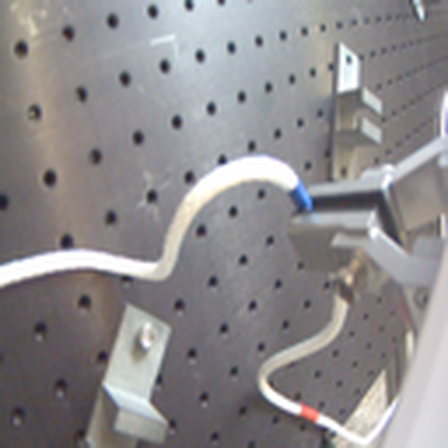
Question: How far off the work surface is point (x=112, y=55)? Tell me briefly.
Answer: Its height is 0.0 centimetres.

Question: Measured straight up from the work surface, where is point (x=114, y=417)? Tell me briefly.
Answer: It's 2.6 centimetres up.

